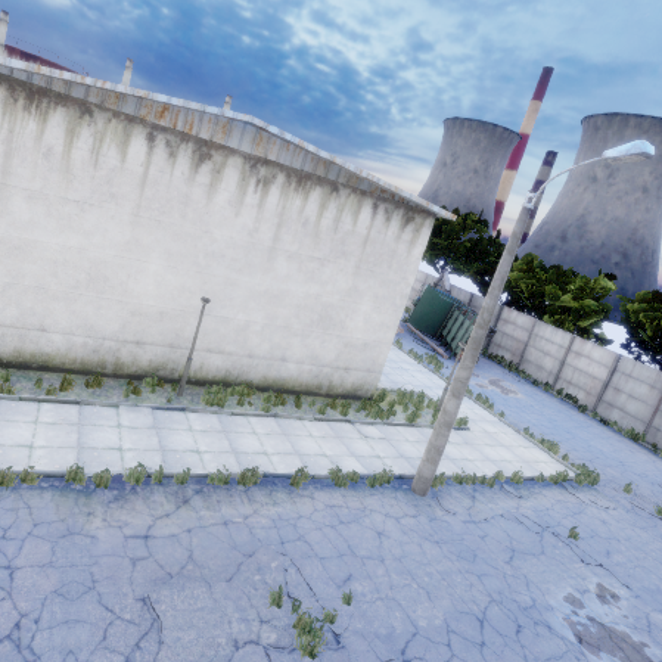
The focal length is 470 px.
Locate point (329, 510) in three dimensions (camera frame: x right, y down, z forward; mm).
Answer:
(-112, 4396, 12440)

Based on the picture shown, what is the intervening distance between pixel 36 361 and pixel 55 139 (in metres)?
6.53

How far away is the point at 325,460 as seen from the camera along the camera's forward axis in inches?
574

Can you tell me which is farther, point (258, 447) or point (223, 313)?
point (223, 313)

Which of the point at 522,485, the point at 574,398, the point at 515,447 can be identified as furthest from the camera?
the point at 574,398

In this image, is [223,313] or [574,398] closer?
[223,313]

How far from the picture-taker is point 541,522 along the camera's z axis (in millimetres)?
15525

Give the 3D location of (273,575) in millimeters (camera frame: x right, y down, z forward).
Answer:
(-1184, 4709, 9789)

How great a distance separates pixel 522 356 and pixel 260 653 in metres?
29.6

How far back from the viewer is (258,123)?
1321 centimetres

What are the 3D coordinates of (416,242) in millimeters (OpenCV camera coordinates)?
(3205, -3470, 18196)

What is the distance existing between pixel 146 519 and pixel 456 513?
28.1 feet

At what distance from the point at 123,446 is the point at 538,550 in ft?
37.3

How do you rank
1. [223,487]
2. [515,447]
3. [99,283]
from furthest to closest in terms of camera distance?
[515,447] > [99,283] > [223,487]

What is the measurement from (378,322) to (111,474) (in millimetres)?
11175

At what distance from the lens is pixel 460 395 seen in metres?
13.8

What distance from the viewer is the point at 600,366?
1172 inches

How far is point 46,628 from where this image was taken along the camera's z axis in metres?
7.30

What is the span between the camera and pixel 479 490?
1619 cm

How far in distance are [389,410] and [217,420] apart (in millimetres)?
7520

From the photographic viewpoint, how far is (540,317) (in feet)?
120

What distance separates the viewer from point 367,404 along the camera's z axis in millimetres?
19096

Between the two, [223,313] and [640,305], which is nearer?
[223,313]
